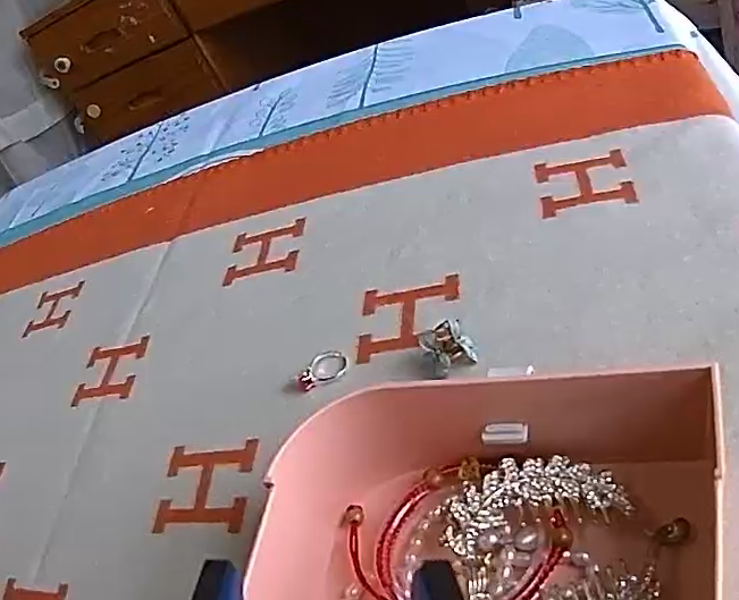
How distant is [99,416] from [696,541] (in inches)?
11.28

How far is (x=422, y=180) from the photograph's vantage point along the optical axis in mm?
371

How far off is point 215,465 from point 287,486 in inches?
3.45

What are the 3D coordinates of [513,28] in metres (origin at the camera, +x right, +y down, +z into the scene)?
(0.105, -0.199, 0.471)

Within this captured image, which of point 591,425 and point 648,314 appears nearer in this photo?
point 591,425

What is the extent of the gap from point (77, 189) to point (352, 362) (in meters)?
0.408

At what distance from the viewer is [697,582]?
16.9cm

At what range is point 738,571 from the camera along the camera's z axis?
17.2 centimetres

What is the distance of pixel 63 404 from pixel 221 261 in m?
0.122

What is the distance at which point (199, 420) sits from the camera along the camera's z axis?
0.305 metres

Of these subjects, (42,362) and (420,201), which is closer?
(420,201)

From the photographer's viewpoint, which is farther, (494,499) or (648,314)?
(648,314)

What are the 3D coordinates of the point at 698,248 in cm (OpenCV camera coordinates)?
(13.6, -2.5, 26.4)

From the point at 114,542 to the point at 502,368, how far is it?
0.180m

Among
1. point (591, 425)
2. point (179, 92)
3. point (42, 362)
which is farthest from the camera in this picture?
point (179, 92)

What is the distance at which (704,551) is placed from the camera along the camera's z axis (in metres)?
0.174

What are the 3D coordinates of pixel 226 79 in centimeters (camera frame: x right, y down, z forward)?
(-26.8, -43.1, 127.8)

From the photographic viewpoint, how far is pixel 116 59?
49.40 inches

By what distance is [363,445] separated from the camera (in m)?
0.224

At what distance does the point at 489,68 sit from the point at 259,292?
220 millimetres

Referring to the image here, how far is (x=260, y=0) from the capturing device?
1140 millimetres

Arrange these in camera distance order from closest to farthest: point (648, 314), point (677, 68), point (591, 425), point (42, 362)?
point (591, 425), point (648, 314), point (677, 68), point (42, 362)

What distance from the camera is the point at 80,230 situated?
512 millimetres
